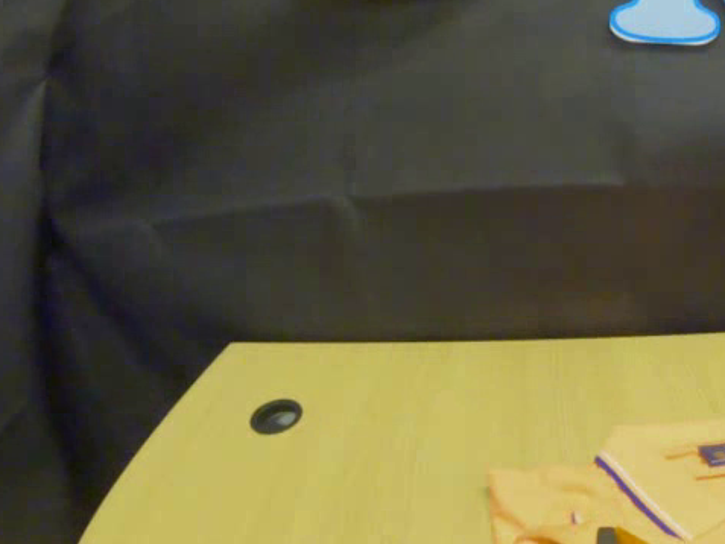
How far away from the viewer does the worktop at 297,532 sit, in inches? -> 12.7
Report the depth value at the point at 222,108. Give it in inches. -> 23.3
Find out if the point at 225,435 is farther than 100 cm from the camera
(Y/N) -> N
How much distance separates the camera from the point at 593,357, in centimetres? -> 46.4
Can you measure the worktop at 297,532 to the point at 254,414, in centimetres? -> 18.8
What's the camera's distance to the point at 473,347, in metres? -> 0.540
